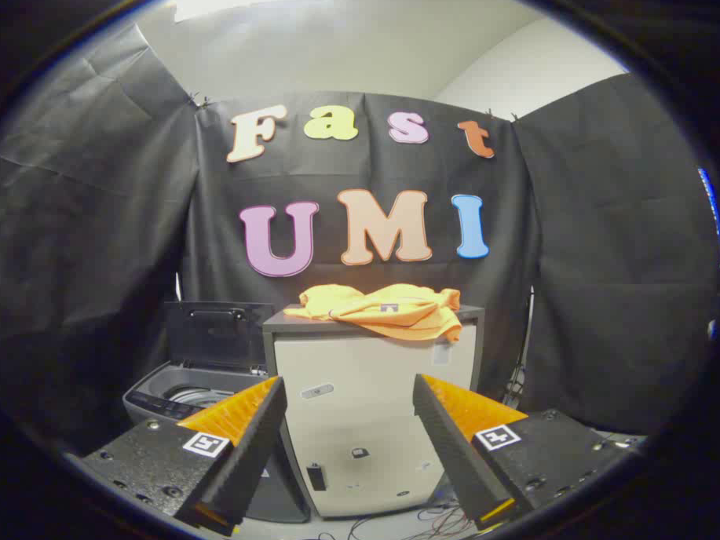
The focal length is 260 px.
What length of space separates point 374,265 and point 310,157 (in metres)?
0.530

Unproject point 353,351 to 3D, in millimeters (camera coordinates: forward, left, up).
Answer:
(374, 9, -142)

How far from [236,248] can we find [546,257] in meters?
1.326

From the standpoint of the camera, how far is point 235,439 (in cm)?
6.8

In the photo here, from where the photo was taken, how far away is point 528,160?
3.265 ft

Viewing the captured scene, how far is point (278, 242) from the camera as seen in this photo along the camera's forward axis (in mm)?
888

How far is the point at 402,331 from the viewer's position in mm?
365

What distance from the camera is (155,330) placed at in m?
0.630

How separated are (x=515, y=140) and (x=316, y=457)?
1.642 metres

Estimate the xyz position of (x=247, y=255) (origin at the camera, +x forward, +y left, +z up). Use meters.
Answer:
(0.886, 0.414, 0.063)

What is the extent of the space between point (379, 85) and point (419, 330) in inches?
79.38

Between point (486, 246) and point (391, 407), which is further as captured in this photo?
point (486, 246)

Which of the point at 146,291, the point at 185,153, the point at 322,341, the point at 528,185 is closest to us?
the point at 322,341

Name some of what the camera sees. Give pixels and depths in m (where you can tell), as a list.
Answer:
- small dark box [316, 477]
- grey top-loading washing machine [181, 395]: 0.515 m
- orange garment [385, 309]: 0.385 m
- white cabinet [370, 406]: 0.378 m

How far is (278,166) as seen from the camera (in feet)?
2.838

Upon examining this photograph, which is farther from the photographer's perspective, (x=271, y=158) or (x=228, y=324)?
(x=271, y=158)

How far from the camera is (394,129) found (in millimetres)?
934

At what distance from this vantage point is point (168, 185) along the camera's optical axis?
0.681 metres
